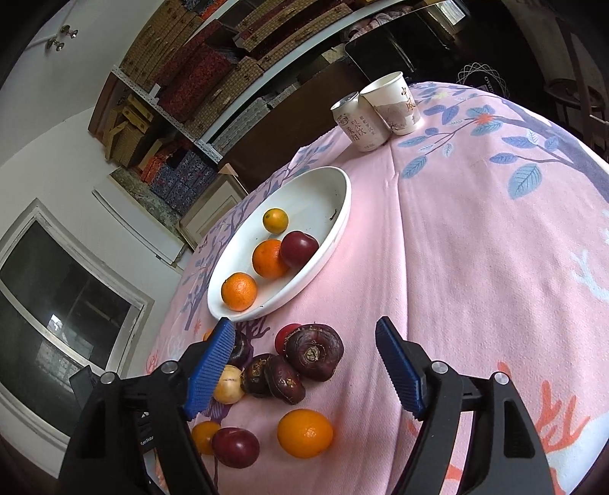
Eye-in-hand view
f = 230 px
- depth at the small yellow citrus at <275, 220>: 32.8 cm
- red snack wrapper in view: no
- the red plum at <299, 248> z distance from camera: 23.0 cm
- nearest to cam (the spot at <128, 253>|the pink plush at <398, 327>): pink plush not found
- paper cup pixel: <394, 102>
